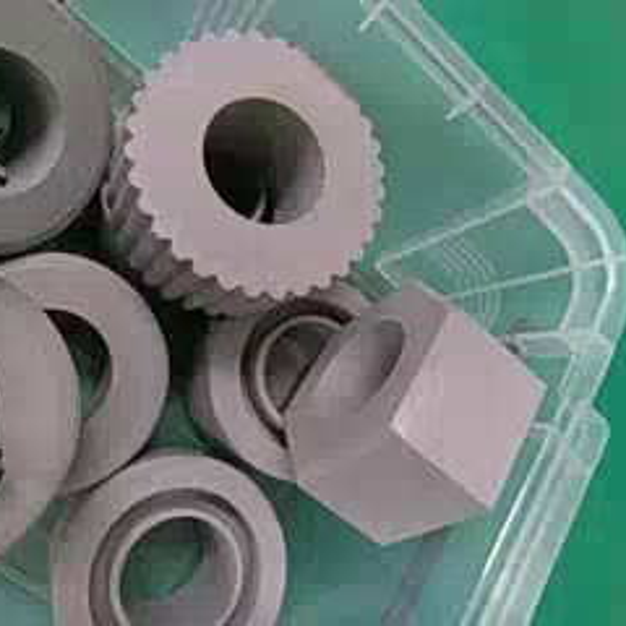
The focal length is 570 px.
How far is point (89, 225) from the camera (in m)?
0.261
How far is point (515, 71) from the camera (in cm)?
41.8
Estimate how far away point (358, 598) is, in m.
0.220
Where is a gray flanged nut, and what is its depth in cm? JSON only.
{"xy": [416, 402], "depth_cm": 18.1}
